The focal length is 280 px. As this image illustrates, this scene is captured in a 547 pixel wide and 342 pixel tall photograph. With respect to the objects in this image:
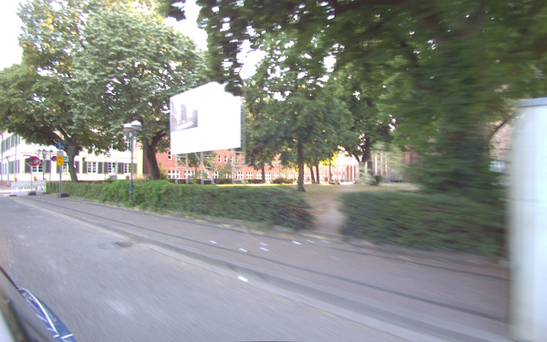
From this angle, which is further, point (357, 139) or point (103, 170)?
point (103, 170)

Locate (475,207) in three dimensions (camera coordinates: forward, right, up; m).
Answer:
(4.54, 3.30, -0.59)

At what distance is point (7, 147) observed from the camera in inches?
1580

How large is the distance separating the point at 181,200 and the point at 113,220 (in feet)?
7.30

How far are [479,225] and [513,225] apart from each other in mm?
459

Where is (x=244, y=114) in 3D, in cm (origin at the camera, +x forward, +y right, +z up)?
(1072, -92, 205)

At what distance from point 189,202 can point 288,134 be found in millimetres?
8070

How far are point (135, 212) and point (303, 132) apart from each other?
9.99 metres

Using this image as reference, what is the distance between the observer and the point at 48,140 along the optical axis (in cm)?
2144

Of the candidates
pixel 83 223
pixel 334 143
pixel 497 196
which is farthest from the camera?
pixel 334 143

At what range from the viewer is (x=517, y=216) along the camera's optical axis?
14.0 ft

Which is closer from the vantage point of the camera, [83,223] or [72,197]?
[83,223]

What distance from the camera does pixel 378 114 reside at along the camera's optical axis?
2550cm

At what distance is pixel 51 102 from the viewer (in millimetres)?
17700

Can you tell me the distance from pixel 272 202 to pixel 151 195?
6.28m

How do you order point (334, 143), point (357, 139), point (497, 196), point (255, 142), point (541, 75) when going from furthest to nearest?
point (334, 143)
point (357, 139)
point (255, 142)
point (497, 196)
point (541, 75)

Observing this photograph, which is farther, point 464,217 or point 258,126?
point 258,126

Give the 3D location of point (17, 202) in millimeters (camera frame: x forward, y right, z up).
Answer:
(18191, -16092, -2001)

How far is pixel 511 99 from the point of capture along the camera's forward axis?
4.84 metres

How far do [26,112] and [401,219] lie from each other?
25849 mm

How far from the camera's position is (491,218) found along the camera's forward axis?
14.6ft

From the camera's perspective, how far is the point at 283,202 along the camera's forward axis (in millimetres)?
6841

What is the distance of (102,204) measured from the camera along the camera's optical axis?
1469 centimetres
